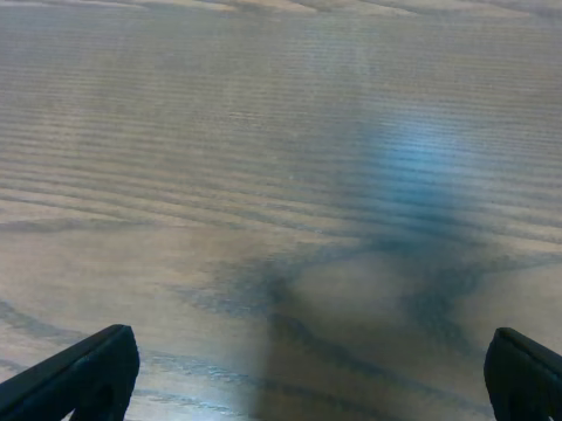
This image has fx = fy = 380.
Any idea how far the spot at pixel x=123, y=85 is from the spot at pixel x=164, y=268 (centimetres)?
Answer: About 14.1 cm
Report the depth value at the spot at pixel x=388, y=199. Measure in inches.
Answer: About 8.4 in
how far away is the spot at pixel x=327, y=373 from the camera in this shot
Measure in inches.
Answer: About 7.1 in
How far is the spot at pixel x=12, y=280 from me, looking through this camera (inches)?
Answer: About 8.7 in
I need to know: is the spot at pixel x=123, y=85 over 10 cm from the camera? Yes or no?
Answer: Yes
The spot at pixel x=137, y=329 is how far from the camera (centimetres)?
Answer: About 20.0 cm
